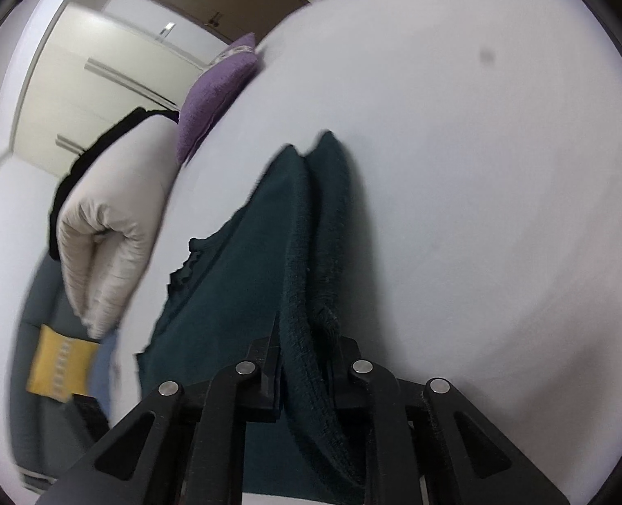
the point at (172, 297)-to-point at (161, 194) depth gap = 35.1 cm
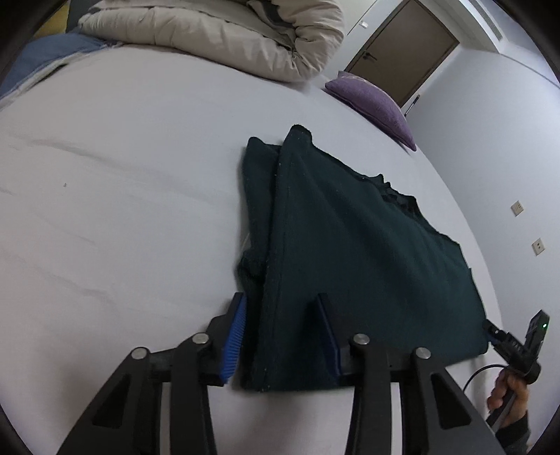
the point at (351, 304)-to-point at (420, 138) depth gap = 158.5 cm
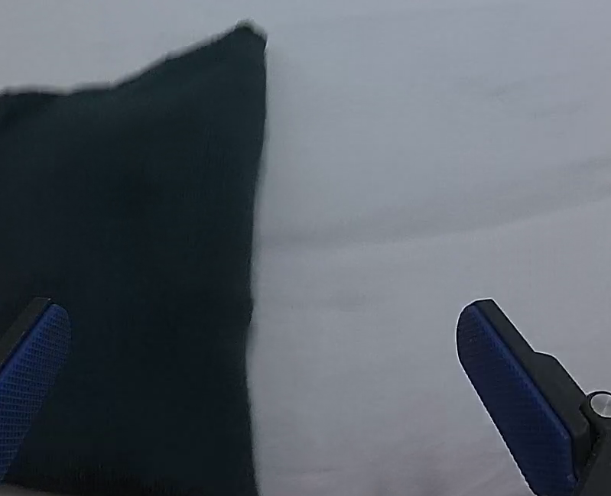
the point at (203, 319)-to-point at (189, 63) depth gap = 10.8 cm
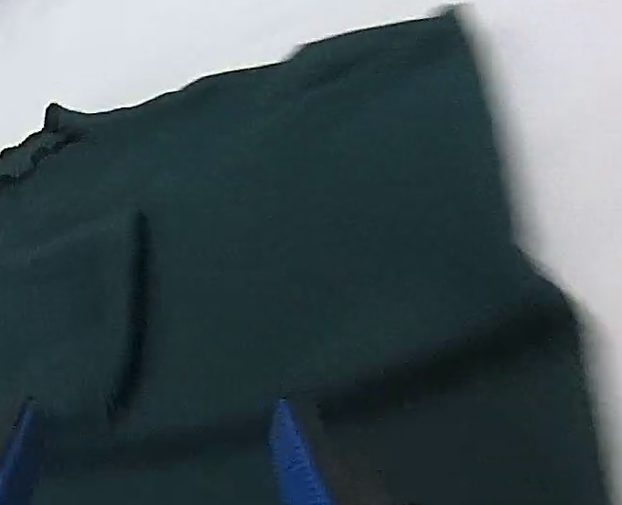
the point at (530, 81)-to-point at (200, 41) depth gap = 13.9 cm
